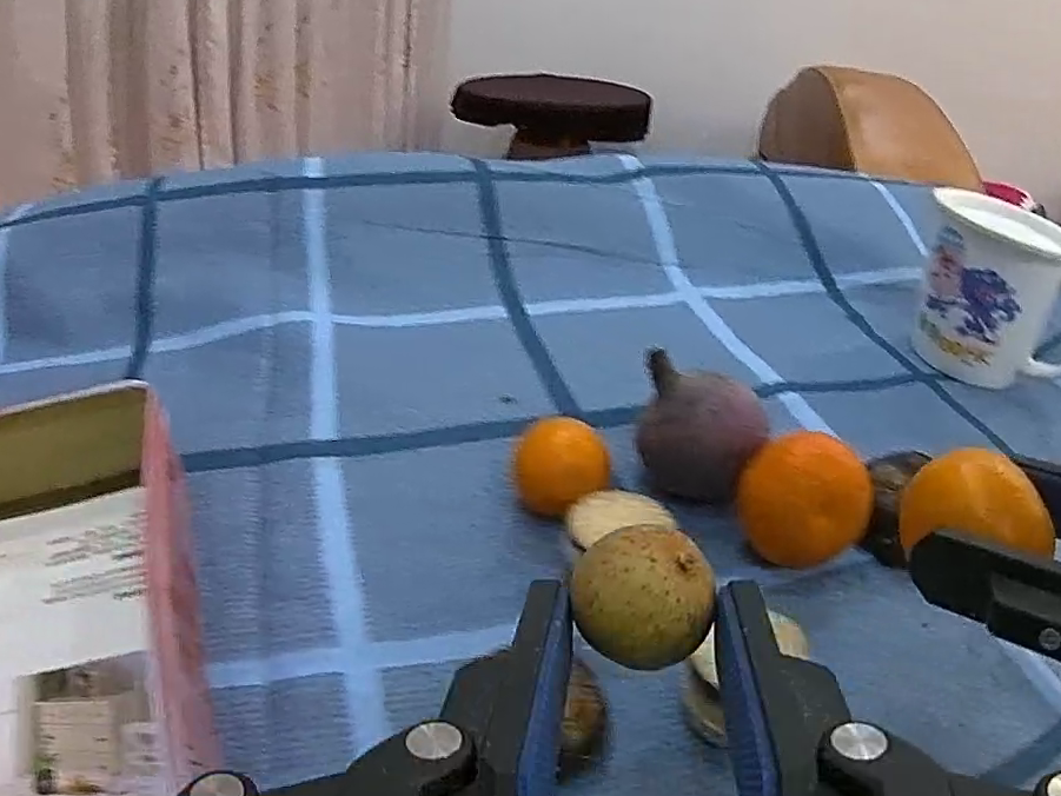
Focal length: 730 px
Query: Where along the depth axis is the white mug seen at (997, 272), counting from the camera?
a. 0.112 meters
b. 0.627 meters
c. 0.353 meters
d. 0.199 meters
Result: c.
Query: For this image, determine the depth of the pink box seen at (95, 442).
a. 0.952 meters
b. 0.446 meters
c. 2.029 meters
d. 0.209 meters
Result: d.
Query: Where along the depth axis is the small orange seen at (802, 501), counting from the camera?
a. 0.670 meters
b. 0.234 meters
c. 0.332 meters
d. 0.472 meters
Result: b.
Query: Confirm or deny: the small orange seen at (802, 501) is wider than 0.07 meters.
a. Yes
b. No
Result: b.
Query: dist the pink box seen at (95, 442) to the small orange seen at (802, 501)?
a. 0.122 meters
b. 0.252 meters
c. 0.176 meters
d. 0.085 meters
Result: b.
